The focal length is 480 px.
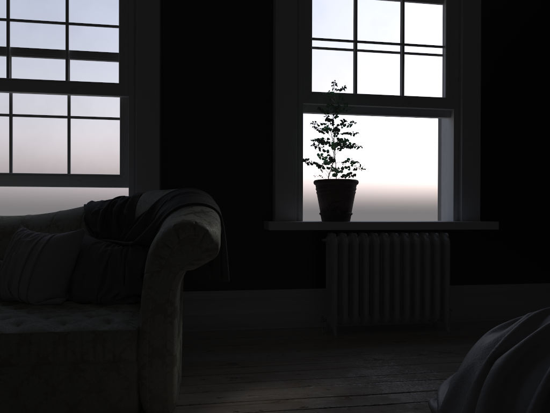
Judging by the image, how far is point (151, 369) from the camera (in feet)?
7.49

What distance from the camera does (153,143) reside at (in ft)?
12.4

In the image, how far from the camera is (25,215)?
128 inches

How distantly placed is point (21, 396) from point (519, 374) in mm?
2077

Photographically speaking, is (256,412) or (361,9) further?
(361,9)

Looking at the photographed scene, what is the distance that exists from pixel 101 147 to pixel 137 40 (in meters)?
0.89

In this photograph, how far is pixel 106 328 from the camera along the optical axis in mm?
2284

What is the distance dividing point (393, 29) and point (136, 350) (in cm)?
339

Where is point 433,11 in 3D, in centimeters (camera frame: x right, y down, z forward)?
(139, -180, 420)

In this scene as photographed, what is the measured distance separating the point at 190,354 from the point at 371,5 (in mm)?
3219

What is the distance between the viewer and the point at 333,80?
406 cm

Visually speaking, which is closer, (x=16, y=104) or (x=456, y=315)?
(x=16, y=104)

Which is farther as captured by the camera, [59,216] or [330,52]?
[330,52]

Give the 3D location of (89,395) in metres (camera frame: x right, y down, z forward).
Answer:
(-0.86, 0.84, 2.22)

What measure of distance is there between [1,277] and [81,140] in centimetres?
138

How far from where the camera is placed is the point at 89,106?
3.80 metres

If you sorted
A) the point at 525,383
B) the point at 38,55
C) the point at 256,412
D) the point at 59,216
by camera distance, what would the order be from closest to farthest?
the point at 525,383 → the point at 256,412 → the point at 59,216 → the point at 38,55

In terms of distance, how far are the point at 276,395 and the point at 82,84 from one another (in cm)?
275

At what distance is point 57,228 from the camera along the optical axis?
3.15m

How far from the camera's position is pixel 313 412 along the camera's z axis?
235 cm

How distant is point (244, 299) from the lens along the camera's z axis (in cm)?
401

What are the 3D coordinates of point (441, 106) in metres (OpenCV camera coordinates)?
(1.47, -0.96, 4.19)

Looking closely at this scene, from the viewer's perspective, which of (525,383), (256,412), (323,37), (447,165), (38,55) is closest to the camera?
(525,383)
